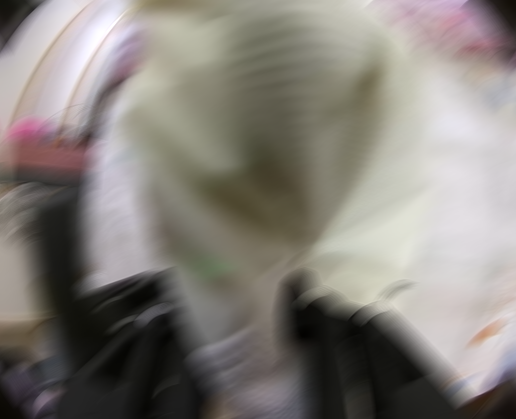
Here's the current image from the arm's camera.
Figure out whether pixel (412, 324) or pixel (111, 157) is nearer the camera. Pixel (412, 324) is closest.
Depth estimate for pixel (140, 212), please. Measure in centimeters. Pixel (140, 212) sits about 42.6 cm away.
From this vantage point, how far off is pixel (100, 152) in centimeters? That's 59.4 cm.
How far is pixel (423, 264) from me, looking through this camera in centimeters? The camera is 17.0 cm from pixel (423, 264).
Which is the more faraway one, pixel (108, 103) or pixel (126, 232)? That's pixel (108, 103).
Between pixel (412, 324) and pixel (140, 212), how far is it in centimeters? Around 56.1 cm.
